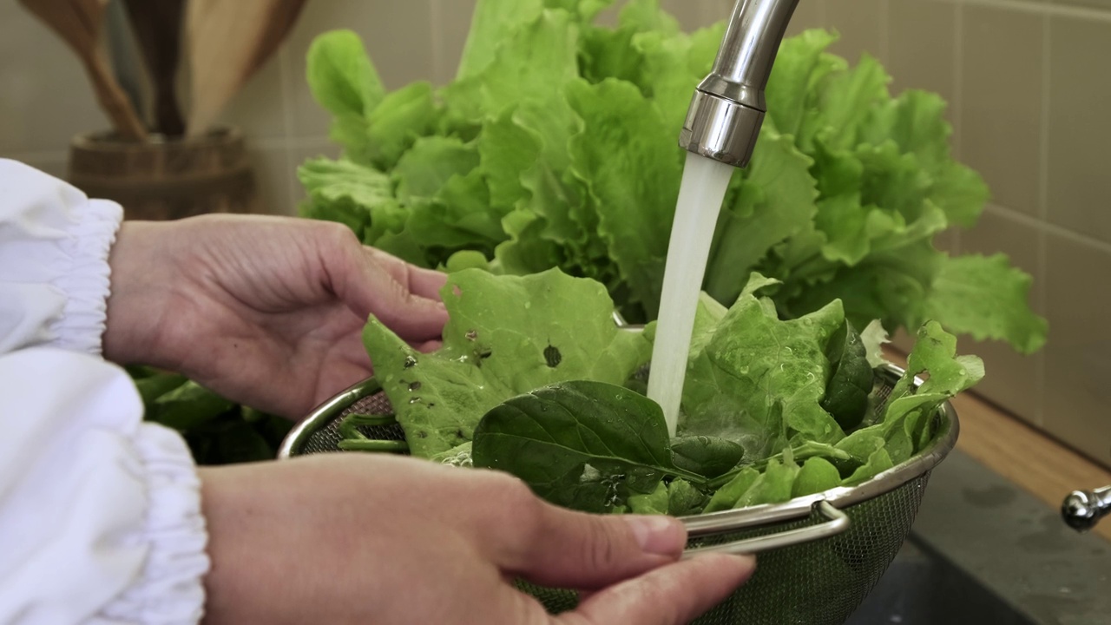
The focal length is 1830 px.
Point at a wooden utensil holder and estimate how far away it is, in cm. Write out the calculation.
Location: (167, 174)
Opposite edges: (69, 168), (253, 179)
Apparent size = √((253 − 69)² + (179 − 168)²) = 184 px
Real size ≈ 14.0 cm
Depth = focal length × real size / apparent size = 1830 × 14.0 / 184 = 139.2 cm
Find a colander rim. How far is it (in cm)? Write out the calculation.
Location: (711, 518)
Opposite edges: (289, 435), (944, 457)
Apparent size = √((944 − 289)² + (457 − 435)²) = 655 px
Real size ≈ 21.6 cm
Depth = focal length × real size / apparent size = 1830 × 21.6 / 655 = 60.3 cm
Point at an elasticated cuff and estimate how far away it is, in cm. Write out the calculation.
Location: (167, 537)
Opposite edges: (163, 624), (173, 433)
Apparent size = √((173 − 163)² + (624 − 433)²) = 191 px
Real size ≈ 5.3 cm
Depth = focal length × real size / apparent size = 1830 × 5.3 / 191 = 50.8 cm
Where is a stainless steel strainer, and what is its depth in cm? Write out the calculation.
Location: (785, 533)
Opposite edges: (285, 450), (896, 549)
Apparent size = √((896 − 285)² + (549 − 450)²) = 619 px
Real size ≈ 20.6 cm
Depth = focal length × real size / apparent size = 1830 × 20.6 / 619 = 60.9 cm
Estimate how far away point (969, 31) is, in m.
1.001
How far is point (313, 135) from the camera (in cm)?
161.0
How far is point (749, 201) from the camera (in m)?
0.795
